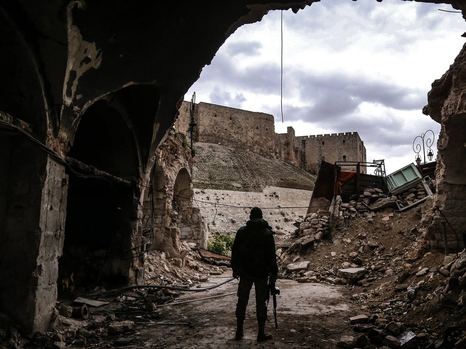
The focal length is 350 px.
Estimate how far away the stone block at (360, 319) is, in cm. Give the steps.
Edges: (349, 320), (368, 318)
Actual span ≈ 29.6 cm
Span in the image = √((368 − 349)² + (320 − 318)²) = 19 px
Distance from the camera = focal length × actual span ÷ span in the image = 350 × 29.6 ÷ 19 = 545.3 cm
